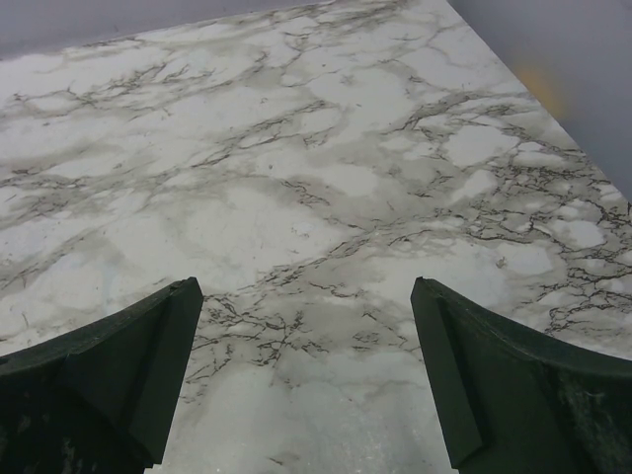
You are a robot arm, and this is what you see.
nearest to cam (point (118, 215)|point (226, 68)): Point (118, 215)
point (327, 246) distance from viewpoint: 9.8 inches
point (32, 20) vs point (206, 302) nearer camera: Point (206, 302)
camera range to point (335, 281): 9.2 inches
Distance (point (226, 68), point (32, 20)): 9.1 inches
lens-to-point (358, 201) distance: 10.6 inches
